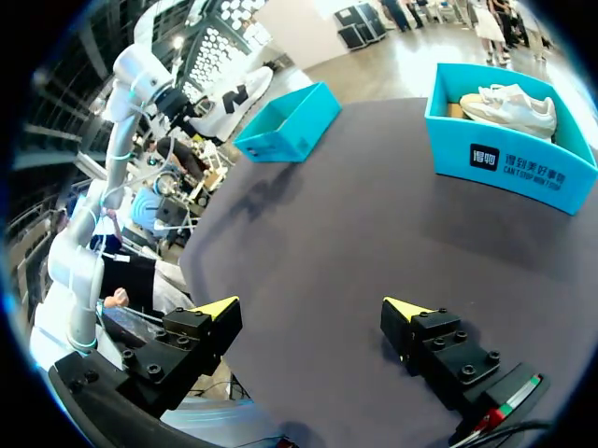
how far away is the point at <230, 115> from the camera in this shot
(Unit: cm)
Depth: 41.7 centimeters.
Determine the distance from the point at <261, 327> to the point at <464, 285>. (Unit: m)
That's roughly 0.429 meters.
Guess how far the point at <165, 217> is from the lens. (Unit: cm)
I'd say 221.3 centimeters.
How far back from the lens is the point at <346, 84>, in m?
The point at <346, 84> sits about 2.603 meters away.
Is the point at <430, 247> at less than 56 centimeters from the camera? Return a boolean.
True
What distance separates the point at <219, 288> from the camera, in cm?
The point at <219, 288> sits about 57.3 centimeters away.
